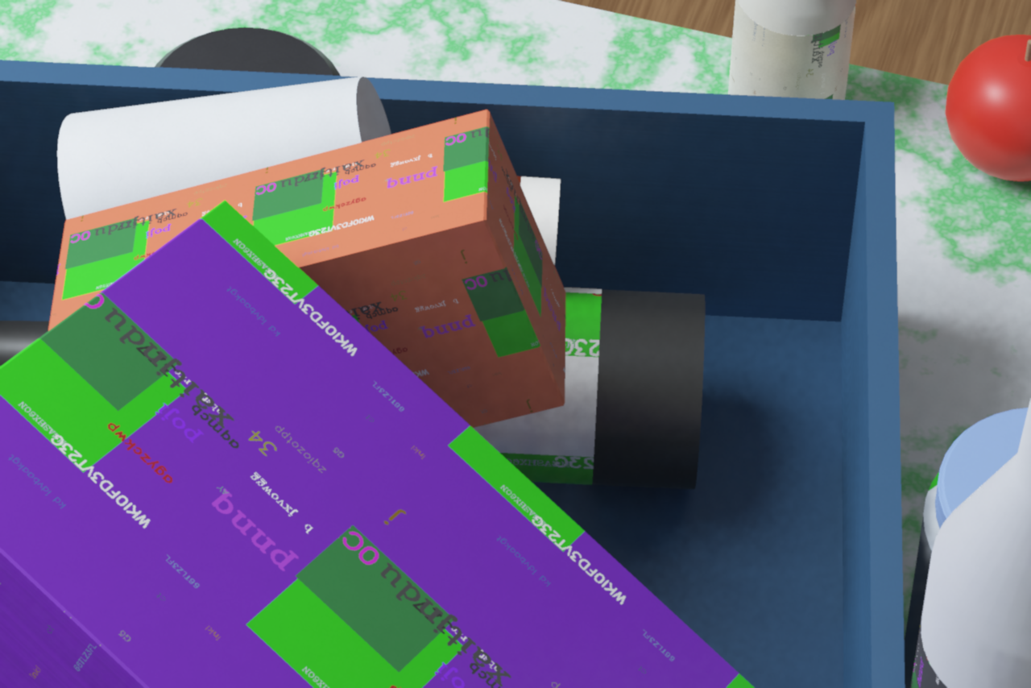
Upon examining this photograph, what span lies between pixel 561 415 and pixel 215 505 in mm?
261

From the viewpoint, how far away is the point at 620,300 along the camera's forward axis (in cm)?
159.8

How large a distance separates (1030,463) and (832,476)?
0.32 m

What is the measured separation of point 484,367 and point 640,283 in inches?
7.91

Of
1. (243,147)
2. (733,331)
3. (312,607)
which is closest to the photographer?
(312,607)

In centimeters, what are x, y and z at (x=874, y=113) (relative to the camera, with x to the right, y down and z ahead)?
(13.9, -8.9, 160.5)

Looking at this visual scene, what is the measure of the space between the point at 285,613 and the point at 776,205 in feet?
1.25

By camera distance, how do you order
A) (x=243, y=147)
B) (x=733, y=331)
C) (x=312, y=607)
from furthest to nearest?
(x=733, y=331), (x=243, y=147), (x=312, y=607)

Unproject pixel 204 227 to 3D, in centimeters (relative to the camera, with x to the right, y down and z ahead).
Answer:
(-10.7, -4.0, 142.3)

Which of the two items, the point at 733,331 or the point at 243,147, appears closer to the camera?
the point at 243,147

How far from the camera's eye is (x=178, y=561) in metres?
1.32

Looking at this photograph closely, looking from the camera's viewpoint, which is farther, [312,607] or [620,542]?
[620,542]

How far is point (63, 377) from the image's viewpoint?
1349 millimetres

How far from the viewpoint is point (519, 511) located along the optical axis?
1.41 meters

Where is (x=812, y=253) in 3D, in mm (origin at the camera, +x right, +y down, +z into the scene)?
(119, -36, 1660)

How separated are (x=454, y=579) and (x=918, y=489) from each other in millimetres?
317

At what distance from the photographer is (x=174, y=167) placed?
1545 millimetres

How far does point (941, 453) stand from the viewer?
1650mm

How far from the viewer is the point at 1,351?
1604 millimetres

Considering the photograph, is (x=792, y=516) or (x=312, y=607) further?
(x=792, y=516)

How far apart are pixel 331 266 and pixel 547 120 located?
0.18 meters

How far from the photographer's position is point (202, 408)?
1.37 metres

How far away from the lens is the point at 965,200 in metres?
1.74
